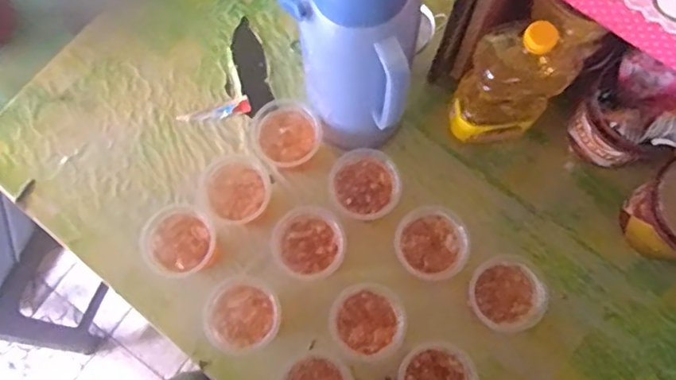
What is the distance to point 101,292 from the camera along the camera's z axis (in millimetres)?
1420

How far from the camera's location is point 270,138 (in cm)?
74.5

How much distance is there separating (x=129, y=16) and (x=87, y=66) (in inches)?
3.98

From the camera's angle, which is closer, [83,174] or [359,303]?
[359,303]

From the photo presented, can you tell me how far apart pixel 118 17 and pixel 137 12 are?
0.101 ft

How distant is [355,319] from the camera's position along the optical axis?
68.8 cm

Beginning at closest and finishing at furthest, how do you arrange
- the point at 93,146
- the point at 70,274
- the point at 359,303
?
1. the point at 359,303
2. the point at 93,146
3. the point at 70,274

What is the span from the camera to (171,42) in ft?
2.87

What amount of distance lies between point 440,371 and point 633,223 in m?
0.34

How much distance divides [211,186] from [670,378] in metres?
0.65

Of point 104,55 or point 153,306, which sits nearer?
point 153,306

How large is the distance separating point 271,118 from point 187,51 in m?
0.23

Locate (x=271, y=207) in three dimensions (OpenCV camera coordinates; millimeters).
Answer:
(-93, 25, 795)

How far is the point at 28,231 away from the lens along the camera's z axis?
1144mm

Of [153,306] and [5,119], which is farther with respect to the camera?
[5,119]

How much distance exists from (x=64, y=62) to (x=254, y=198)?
40.5cm

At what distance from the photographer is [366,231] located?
2.637 feet

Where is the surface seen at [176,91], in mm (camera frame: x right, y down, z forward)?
(-245, -150, 864)

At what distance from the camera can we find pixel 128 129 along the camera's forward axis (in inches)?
33.50

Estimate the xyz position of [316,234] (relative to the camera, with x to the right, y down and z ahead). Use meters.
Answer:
(-0.027, 0.056, 0.711)

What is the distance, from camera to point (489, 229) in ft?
2.69

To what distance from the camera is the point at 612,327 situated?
77.0 centimetres

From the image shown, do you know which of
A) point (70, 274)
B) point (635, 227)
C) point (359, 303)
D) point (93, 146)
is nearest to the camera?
point (359, 303)
